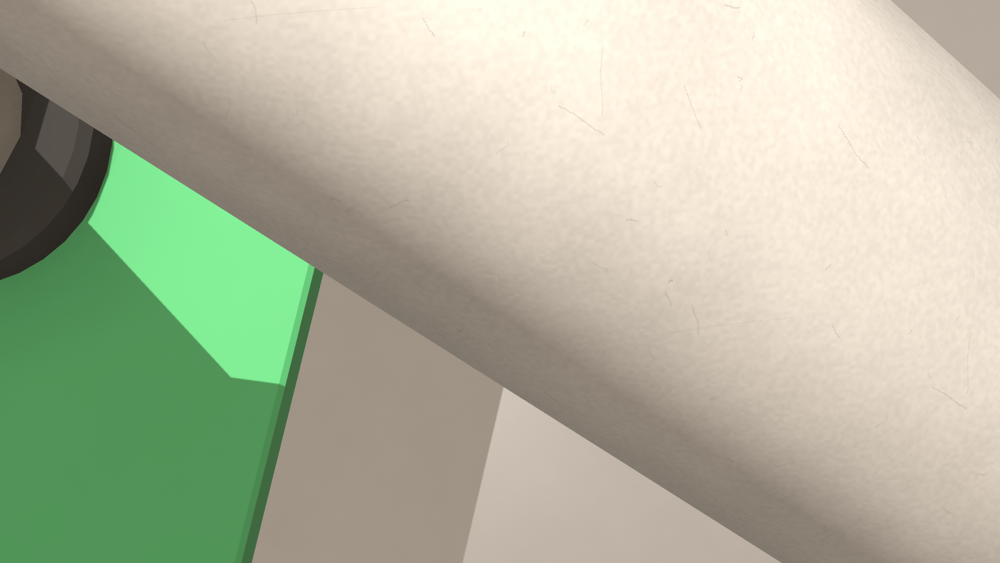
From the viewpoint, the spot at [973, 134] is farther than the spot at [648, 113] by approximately 26 mm.
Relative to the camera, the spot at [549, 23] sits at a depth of 159 mm.
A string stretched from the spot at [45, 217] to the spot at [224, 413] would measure 89 mm.
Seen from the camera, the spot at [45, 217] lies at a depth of 565 mm.
